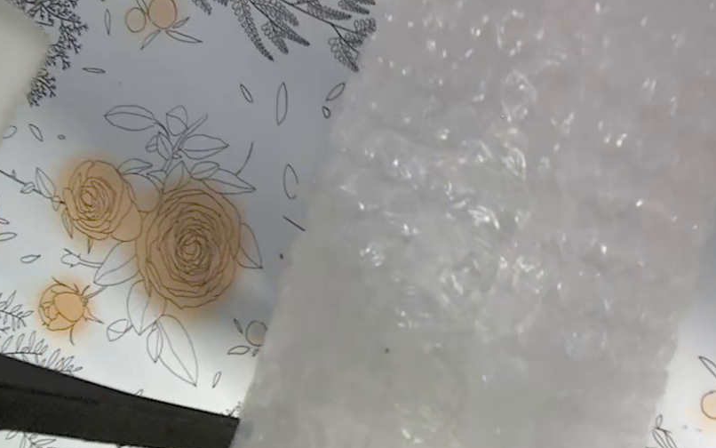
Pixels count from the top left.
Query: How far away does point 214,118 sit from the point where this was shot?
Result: About 0.226 metres.
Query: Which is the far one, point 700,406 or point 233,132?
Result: Point 233,132.
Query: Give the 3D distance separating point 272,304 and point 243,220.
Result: About 0.029 metres.
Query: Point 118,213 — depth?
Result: About 0.240 metres.
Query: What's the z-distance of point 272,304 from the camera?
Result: About 0.214 metres.
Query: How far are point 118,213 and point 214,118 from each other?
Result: About 0.050 metres.
